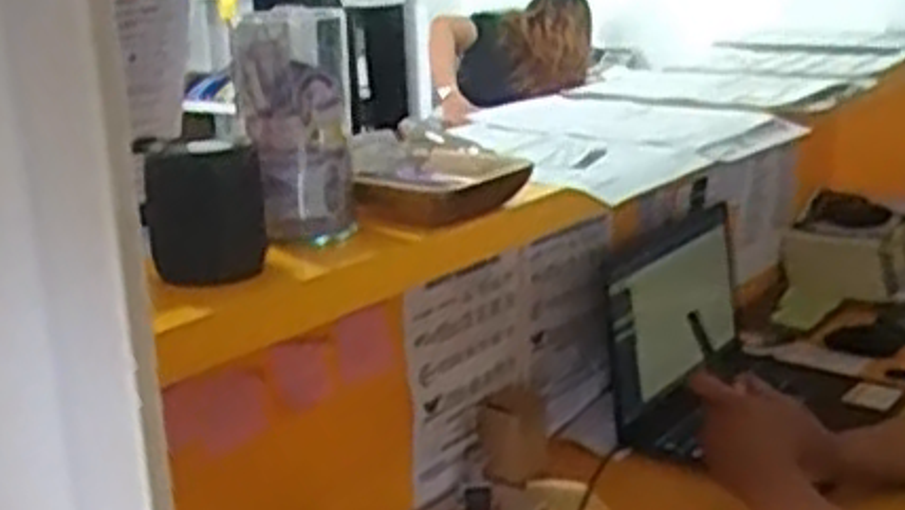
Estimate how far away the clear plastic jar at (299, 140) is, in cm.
96.4
